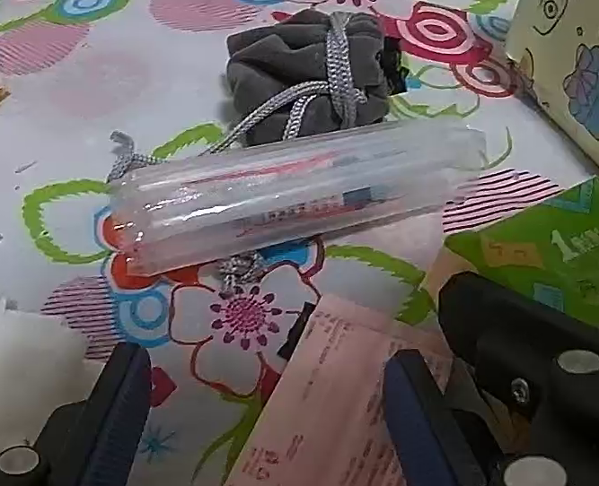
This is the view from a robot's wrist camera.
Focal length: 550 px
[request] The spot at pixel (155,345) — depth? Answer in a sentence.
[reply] The photo places the spot at pixel (155,345) at a depth of 144 millimetres.
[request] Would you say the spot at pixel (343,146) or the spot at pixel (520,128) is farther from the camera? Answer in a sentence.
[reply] Comparing how far the spot at pixel (343,146) and the spot at pixel (520,128) are from the camera, the farther is the spot at pixel (520,128).
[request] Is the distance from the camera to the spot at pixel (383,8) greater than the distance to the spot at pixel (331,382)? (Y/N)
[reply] Y.
